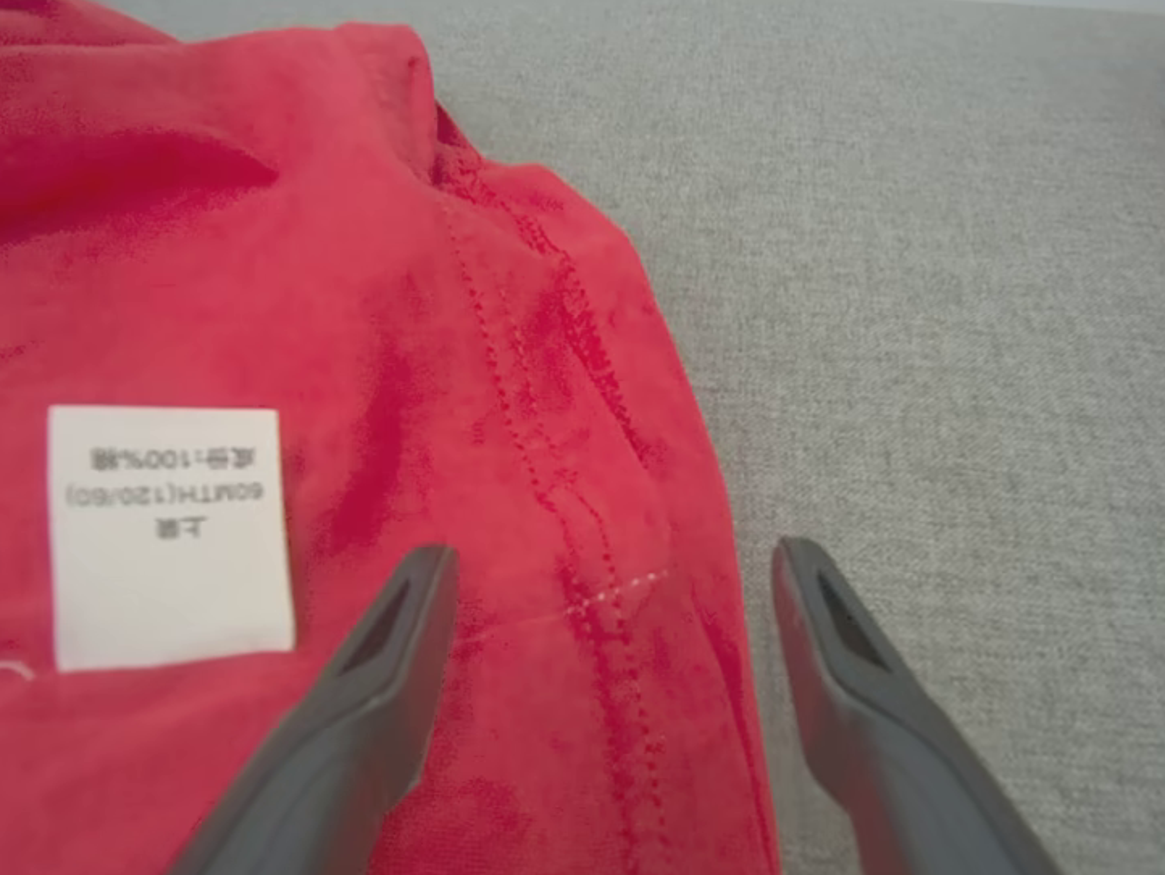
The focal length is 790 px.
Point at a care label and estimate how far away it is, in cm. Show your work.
Position in the image: (163, 472)
Edges: (163, 408), (176, 661)
Span in the image = sqrt((176 - 163)^2 + (661 - 408)^2) = 253 px
Real span ≈ 3.3 cm
Distance = focal length * real span / span in the image = 790 * 3.3 / 253 = 10.3 cm
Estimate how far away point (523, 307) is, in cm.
13.7
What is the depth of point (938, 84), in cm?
23.5
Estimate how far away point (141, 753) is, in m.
0.086
